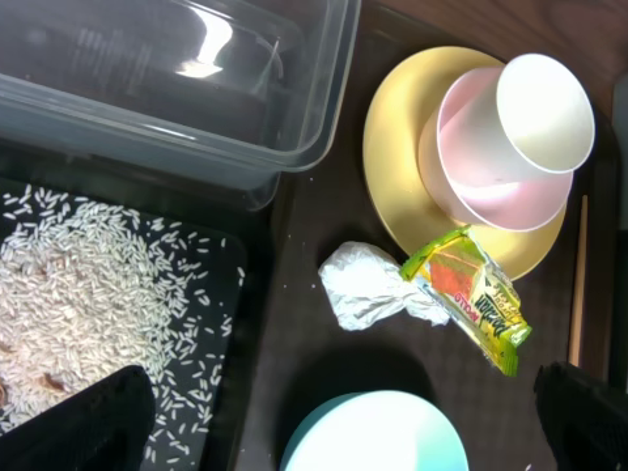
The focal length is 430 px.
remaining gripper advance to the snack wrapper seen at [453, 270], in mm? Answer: 171 mm ahead.
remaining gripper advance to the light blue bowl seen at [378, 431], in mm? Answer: 120 mm ahead.
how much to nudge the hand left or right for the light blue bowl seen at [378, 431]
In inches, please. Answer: I'd say 1.0 in right.
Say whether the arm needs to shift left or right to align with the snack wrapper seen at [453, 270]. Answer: right
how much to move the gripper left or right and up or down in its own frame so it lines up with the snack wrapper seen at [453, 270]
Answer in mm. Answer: Shift 73 mm right and 71 mm down.
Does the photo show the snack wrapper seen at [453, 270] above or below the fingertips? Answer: In the photo, the snack wrapper seen at [453, 270] is above the fingertips.
